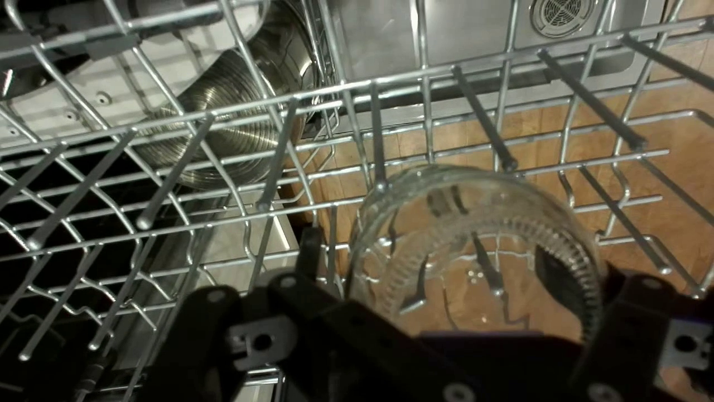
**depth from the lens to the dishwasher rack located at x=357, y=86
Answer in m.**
Estimated at 0.197 metres.

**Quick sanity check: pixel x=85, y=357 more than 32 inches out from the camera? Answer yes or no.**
no

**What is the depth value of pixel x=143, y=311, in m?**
It's about 0.337 metres away.

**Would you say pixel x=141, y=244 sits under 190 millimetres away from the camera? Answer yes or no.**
no

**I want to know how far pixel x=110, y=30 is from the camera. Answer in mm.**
177 millimetres.

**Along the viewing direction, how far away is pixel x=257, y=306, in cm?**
I'd say 11.2 centimetres.

